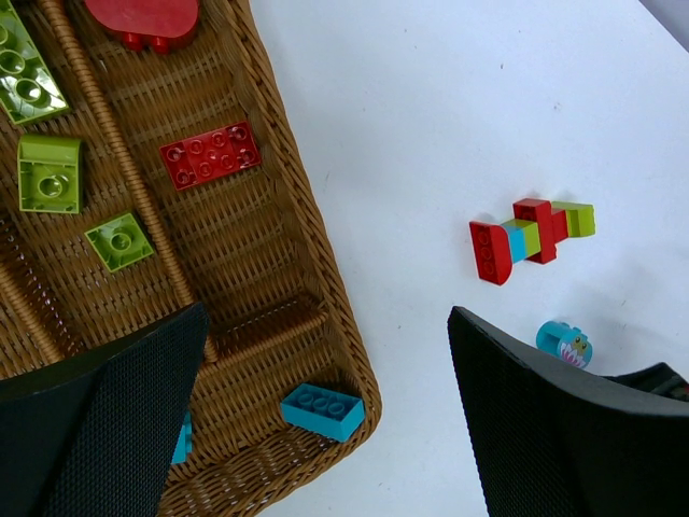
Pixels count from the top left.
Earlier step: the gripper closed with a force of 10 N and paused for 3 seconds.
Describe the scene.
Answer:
A brown woven basket with dividers sits on a white surface and holds red, green and blue toy bricks. To its right are a small stack of colorful bricks and a round blue piece with a flower design. Two dark gripper fingers reach in from the bottom of the view.
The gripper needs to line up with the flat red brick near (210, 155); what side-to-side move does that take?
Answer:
Left: 9.0 centimeters
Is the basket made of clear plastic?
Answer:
No, the basket is brown and woven like wicker.
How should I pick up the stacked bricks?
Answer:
Grip the stack gently near its middle and lift it slowly so the bricks don't come apart.
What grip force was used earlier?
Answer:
The gripper closed with a force of 10 N.
